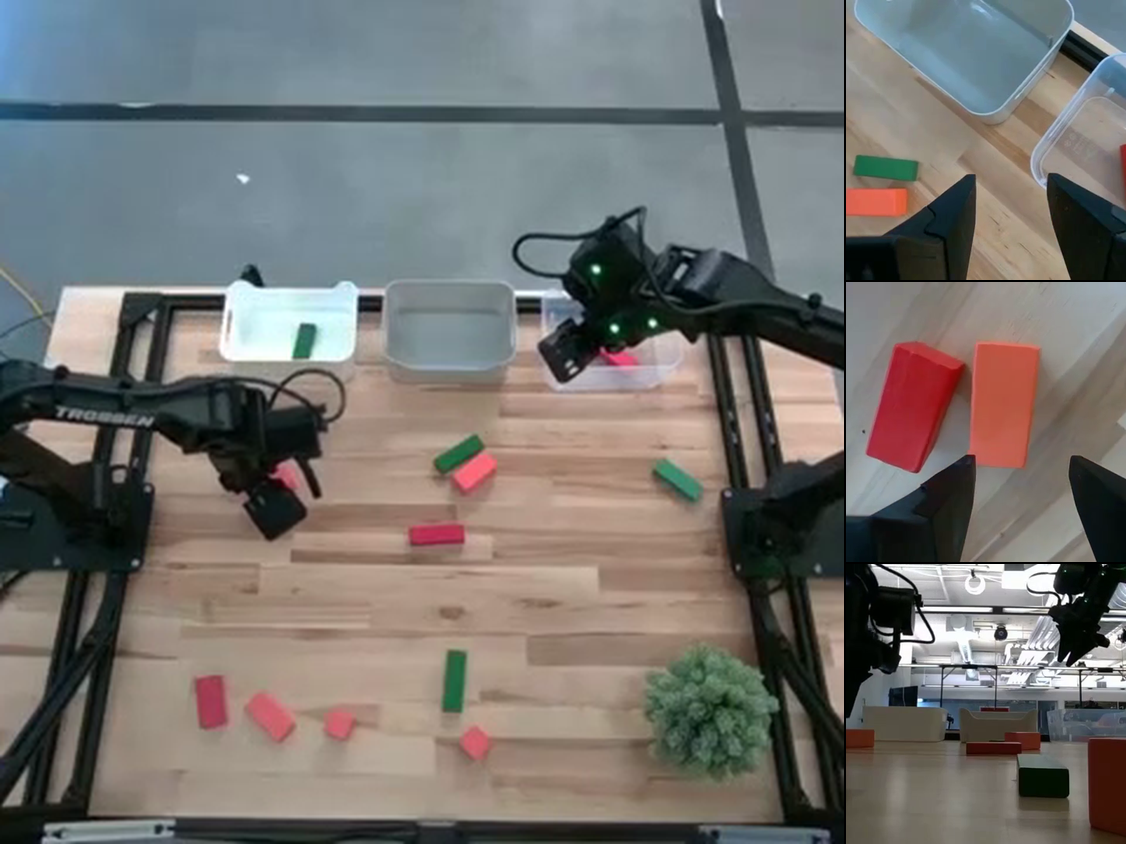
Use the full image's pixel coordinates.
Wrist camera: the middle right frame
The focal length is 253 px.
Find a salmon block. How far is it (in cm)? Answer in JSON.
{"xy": [1003, 404], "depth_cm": 11.7}
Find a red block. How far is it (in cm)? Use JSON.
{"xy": [915, 406], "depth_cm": 11.5}
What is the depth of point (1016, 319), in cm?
12.7
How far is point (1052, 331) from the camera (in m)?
0.128
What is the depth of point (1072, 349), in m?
0.131
